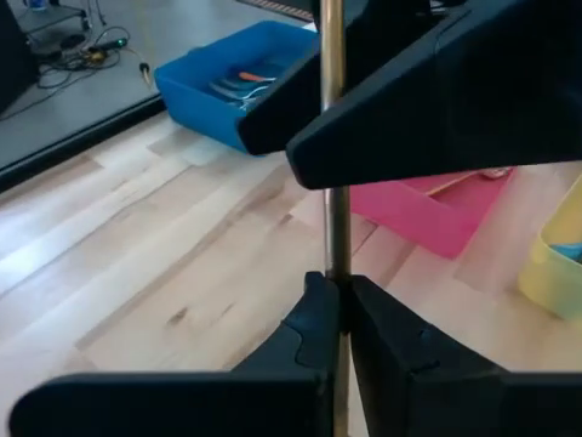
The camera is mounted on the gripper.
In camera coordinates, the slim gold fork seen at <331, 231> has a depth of 0.10 m.
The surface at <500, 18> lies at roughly 0.08 m from the camera.
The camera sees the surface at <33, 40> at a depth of 2.67 m.
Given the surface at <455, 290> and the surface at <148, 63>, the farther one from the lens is the surface at <148, 63>.
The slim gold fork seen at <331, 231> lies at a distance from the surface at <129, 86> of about 2.67 m.
